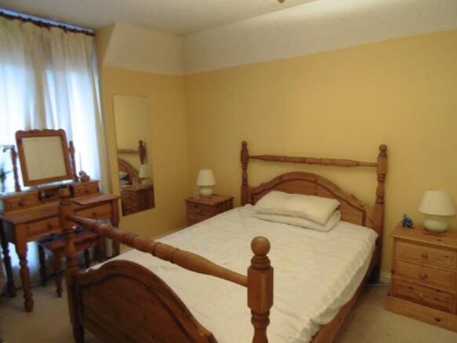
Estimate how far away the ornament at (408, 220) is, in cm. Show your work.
Edge pixels: (407, 214), (407, 228)
Actual span: about 11.2 cm
Span in the image = 228 - 214 = 14 px
Focal length: about 290 px
Distance = focal length * actual span / span in the image = 290 * 11.2 / 14 = 232.0 cm
